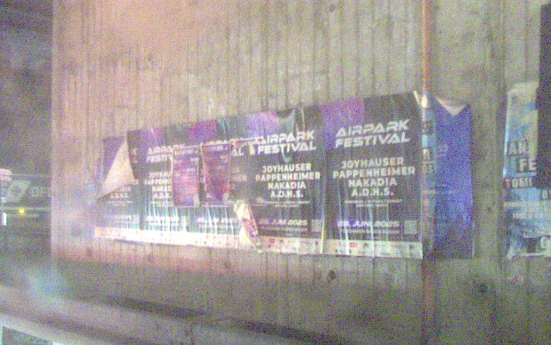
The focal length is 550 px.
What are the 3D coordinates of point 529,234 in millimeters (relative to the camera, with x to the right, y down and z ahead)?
(1129, 267, 2424)

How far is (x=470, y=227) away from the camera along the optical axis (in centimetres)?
262

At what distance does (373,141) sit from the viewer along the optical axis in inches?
116

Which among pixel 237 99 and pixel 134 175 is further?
pixel 134 175

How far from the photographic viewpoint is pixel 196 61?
3.84 meters

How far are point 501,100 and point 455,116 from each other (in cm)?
23

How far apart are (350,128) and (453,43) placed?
681 mm

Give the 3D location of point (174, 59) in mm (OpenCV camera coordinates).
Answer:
(-724, -787, 3989)

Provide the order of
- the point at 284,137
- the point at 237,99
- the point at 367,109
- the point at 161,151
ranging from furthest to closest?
the point at 161,151, the point at 237,99, the point at 284,137, the point at 367,109

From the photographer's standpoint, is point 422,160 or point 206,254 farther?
point 206,254

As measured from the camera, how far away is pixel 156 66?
4.15m

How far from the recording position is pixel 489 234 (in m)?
2.58

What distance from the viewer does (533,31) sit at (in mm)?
2465

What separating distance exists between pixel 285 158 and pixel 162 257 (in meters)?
1.31

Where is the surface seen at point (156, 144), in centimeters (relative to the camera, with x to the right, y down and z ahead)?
(-88, -20, 410)

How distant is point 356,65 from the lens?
304cm

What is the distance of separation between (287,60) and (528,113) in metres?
1.41

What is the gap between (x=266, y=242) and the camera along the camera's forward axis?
11.2 feet

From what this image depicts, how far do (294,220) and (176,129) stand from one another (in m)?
1.24

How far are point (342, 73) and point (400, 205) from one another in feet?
2.66

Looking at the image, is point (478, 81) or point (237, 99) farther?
point (237, 99)

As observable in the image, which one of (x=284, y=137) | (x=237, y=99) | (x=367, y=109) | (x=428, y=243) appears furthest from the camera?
(x=237, y=99)

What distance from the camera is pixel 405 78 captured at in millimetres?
2845
